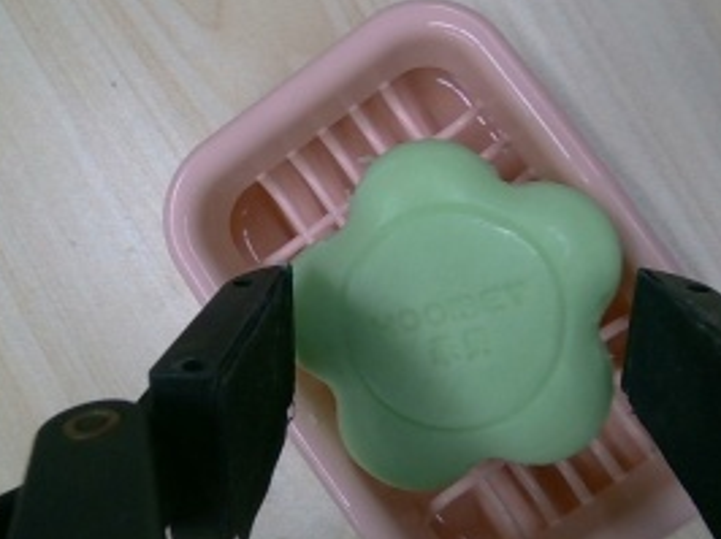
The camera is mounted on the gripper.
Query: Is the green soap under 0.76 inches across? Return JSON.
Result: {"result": false}
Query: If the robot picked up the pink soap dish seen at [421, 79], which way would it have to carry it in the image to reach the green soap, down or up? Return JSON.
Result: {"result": "down"}
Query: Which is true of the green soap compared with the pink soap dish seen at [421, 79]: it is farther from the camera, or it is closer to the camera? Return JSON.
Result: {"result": "closer"}
